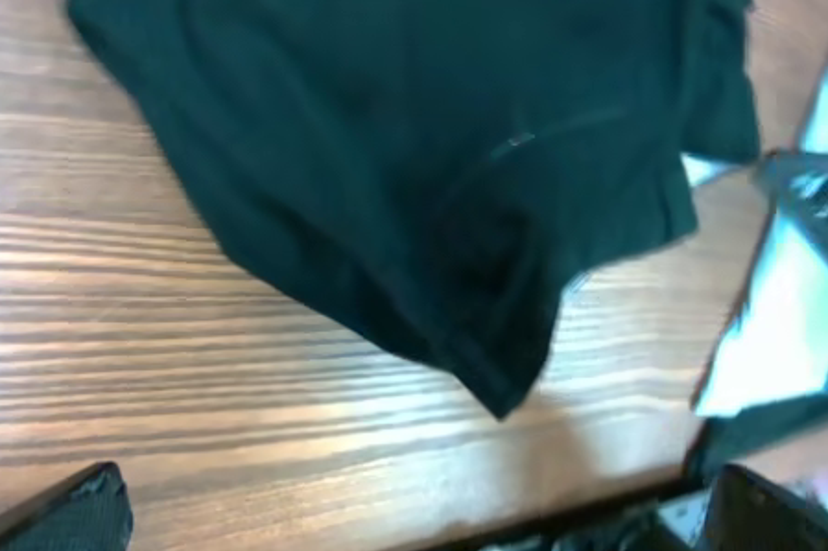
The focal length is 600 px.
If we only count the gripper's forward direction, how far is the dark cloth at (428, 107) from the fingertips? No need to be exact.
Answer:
22 cm.
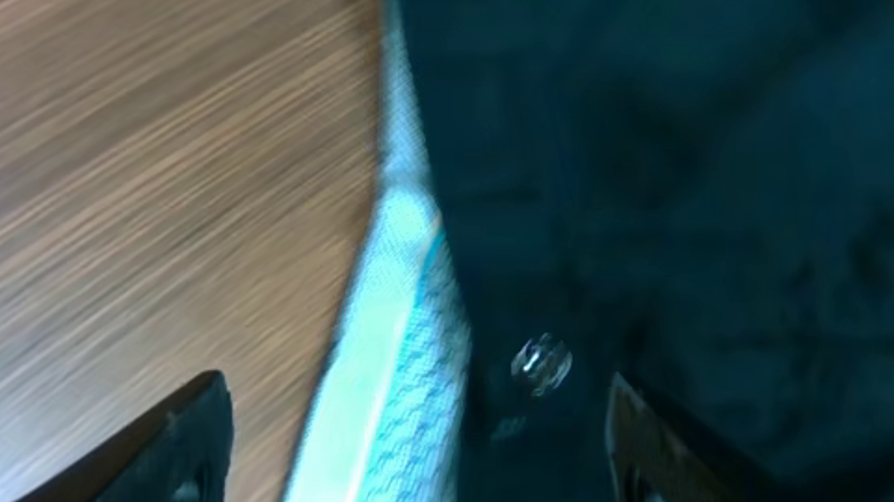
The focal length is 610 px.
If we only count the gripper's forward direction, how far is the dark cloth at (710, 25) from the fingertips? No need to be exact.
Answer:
17 cm.
